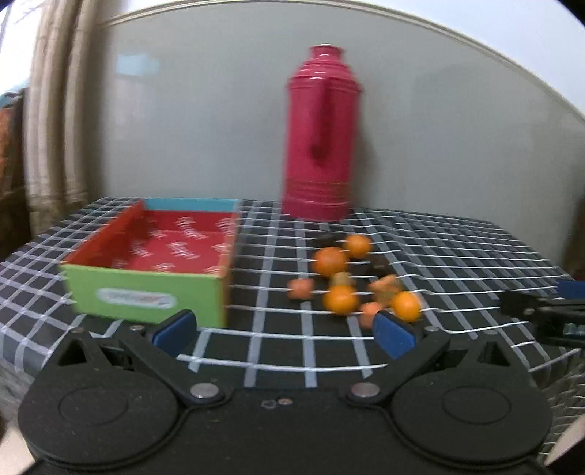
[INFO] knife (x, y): Knife not found
